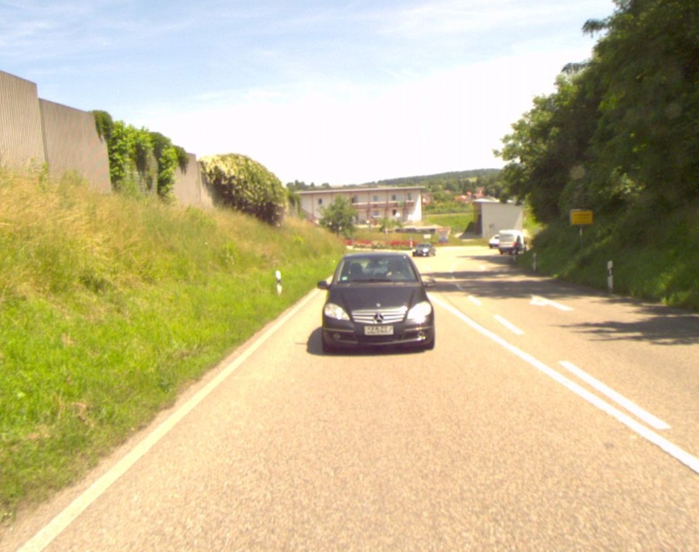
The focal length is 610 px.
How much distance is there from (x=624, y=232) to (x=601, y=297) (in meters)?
7.75

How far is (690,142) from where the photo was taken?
18.5 meters

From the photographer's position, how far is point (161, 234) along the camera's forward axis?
61.7 feet

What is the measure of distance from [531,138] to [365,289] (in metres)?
46.0

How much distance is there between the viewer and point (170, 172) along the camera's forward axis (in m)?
30.6

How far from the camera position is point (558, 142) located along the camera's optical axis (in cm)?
4273

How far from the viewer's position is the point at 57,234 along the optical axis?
10.8 m

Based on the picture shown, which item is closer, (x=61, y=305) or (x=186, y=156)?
(x=61, y=305)

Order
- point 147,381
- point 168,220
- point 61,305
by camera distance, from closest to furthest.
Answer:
point 147,381 < point 61,305 < point 168,220

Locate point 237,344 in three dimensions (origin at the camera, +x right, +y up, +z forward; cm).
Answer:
(-199, -122, 1106)

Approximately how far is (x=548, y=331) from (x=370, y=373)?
4.93 metres

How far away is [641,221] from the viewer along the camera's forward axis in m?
23.1

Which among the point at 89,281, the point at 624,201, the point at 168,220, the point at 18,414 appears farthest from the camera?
the point at 624,201

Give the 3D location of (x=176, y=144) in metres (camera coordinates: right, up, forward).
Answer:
(-8.83, 6.75, 31.54)

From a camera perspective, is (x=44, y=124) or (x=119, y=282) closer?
(x=119, y=282)

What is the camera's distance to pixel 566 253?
31.8 meters

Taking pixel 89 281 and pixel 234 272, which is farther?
pixel 234 272

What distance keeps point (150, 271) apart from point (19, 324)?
6.26 meters

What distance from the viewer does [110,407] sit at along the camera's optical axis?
6.26 meters

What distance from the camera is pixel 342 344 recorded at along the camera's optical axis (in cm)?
917

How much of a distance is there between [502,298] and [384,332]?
979 cm

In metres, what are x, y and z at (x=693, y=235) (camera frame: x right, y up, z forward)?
(10.41, 1.24, 18.01)

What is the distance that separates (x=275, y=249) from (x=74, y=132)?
12.0 m
